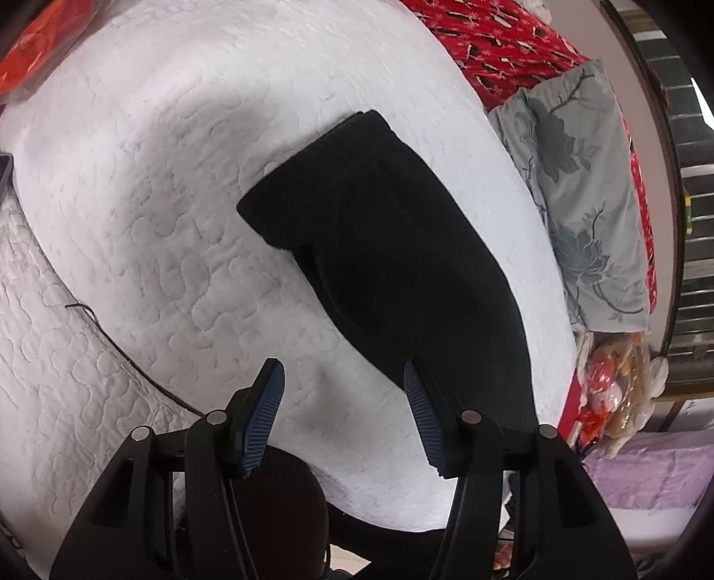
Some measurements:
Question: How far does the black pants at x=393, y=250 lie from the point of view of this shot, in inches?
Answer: 6.5

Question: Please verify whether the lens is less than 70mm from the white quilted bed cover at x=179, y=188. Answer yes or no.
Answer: no

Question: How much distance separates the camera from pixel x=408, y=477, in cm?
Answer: 20.5

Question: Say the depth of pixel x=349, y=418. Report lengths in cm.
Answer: 17.5

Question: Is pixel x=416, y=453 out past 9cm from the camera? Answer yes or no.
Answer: yes

